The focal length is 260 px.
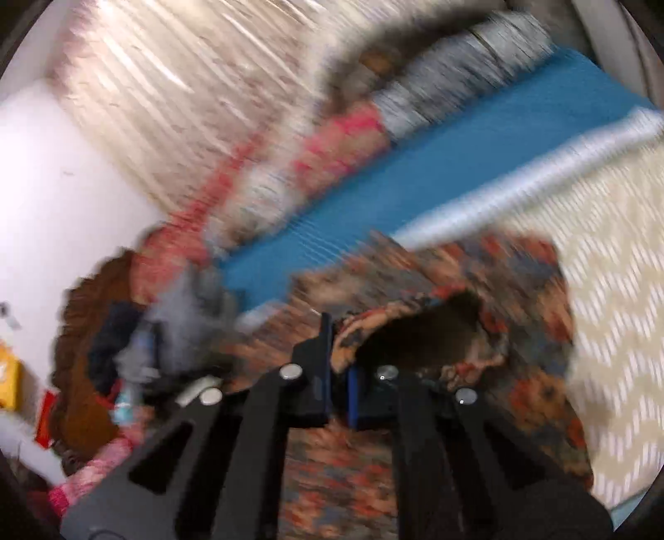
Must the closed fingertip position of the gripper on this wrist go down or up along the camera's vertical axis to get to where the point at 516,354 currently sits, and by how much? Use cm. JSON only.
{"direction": "down", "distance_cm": 2.2}

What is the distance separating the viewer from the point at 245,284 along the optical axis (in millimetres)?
628

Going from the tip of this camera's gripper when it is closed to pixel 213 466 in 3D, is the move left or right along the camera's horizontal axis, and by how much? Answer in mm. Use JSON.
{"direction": "left", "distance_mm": 33}

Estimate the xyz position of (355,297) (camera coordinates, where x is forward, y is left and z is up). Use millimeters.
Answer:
(296, -23, -38)

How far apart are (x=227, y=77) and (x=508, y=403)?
1460 mm

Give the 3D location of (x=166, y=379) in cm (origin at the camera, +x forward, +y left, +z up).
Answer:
(25.5, 22.0, -14.9)

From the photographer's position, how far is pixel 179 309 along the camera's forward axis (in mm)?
440

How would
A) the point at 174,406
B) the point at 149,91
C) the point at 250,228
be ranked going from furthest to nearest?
the point at 149,91, the point at 250,228, the point at 174,406

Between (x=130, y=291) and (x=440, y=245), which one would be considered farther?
(x=130, y=291)

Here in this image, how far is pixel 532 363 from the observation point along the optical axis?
116 millimetres

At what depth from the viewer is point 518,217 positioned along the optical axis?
0.207m

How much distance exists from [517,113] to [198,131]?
146.8 centimetres

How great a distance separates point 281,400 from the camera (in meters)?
0.067

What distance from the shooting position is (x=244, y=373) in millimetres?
371

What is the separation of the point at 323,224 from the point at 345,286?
0.220 m

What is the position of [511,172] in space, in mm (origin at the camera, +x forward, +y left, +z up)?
(242, -212, 111)

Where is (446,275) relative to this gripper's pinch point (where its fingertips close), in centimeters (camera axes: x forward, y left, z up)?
(9.1, -10.0, 2.6)

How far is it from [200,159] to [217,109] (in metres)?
0.340

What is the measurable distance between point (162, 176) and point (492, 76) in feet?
5.939

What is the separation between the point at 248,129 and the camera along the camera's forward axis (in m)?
1.152

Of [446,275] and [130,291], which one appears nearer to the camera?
[446,275]

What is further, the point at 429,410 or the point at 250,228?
the point at 250,228

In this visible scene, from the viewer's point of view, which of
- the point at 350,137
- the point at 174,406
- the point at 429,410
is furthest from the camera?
the point at 350,137

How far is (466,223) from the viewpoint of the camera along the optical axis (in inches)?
10.02

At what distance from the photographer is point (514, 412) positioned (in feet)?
0.355

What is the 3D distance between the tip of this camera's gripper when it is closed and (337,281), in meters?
0.220

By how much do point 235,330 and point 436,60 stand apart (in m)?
0.739
